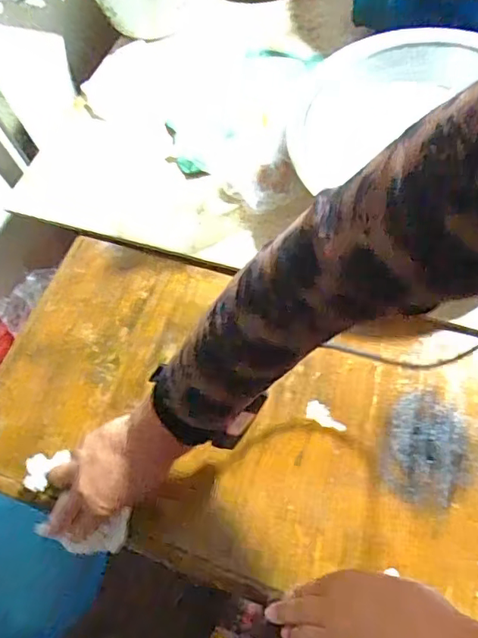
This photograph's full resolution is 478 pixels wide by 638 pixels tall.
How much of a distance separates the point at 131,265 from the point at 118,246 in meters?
0.039

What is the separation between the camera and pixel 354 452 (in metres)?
0.557

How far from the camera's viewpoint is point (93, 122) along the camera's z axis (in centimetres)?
81.6

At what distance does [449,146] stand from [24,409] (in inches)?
22.54

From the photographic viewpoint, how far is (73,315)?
26.85 inches

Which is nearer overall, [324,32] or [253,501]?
[253,501]

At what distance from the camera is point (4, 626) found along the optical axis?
0.923 m

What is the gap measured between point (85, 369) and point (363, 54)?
1.761 feet

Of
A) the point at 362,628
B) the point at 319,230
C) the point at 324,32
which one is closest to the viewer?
the point at 319,230

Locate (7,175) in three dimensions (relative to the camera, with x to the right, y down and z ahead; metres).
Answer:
(-0.372, -0.233, 0.850)

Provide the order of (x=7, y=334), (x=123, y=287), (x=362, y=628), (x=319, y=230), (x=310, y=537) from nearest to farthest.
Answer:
(x=319, y=230), (x=362, y=628), (x=310, y=537), (x=123, y=287), (x=7, y=334)

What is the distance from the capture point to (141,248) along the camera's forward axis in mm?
706

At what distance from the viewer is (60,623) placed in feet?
3.108

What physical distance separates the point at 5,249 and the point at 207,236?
499mm

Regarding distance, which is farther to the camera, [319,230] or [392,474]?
[392,474]

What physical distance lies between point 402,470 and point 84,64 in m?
0.848

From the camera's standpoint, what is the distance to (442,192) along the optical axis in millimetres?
237

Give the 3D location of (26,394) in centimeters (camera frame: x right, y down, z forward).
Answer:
(-25.2, 8.8, 65.1)

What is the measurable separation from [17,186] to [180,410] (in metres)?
0.613

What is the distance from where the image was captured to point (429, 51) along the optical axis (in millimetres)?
642

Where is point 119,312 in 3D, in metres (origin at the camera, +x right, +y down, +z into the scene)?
(-0.150, -0.010, 0.672)

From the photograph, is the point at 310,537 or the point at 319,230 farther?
the point at 310,537

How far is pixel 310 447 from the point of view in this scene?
1.857ft
